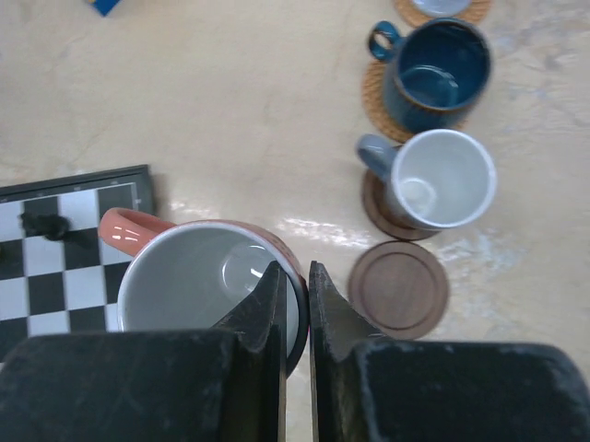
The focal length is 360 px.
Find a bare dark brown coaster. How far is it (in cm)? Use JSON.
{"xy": [398, 286], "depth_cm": 32.6}
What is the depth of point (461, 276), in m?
0.33
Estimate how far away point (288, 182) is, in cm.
34.7
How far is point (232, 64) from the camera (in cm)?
36.2
